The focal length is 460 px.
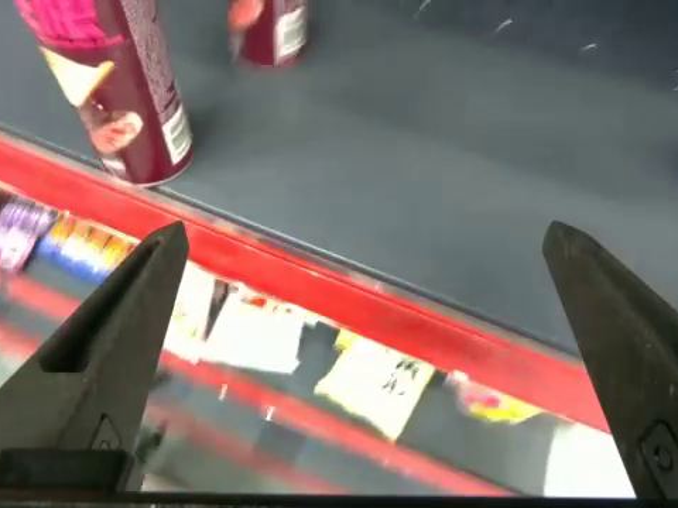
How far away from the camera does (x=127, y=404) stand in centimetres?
9.0

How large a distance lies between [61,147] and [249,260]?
0.562ft

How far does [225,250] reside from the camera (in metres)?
0.319

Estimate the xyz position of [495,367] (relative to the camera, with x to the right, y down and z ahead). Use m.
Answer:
(0.099, 0.073, 0.299)

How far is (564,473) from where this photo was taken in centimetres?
67.7

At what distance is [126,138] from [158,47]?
59mm

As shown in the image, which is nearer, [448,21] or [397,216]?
[397,216]

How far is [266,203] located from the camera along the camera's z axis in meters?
0.324

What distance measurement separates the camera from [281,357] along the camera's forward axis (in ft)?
2.249

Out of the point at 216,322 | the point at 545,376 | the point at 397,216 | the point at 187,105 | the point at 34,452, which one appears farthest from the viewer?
the point at 216,322

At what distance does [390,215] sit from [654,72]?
11.81 inches

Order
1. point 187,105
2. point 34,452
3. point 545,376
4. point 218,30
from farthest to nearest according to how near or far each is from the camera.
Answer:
point 218,30 → point 187,105 → point 545,376 → point 34,452

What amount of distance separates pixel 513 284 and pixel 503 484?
0.475 metres

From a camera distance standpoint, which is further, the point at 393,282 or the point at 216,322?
the point at 216,322

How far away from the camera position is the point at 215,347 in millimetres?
686

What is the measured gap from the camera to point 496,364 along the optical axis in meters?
0.297

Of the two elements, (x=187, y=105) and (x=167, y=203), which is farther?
(x=187, y=105)

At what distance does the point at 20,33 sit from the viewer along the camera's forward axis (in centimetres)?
43.0

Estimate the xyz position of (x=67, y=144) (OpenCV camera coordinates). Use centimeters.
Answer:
(-20.6, -8.3, 34.5)

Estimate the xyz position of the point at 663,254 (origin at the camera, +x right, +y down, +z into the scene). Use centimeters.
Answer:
(22.7, 0.1, 33.0)

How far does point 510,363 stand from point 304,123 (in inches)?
9.20

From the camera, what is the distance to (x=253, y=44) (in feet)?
1.266
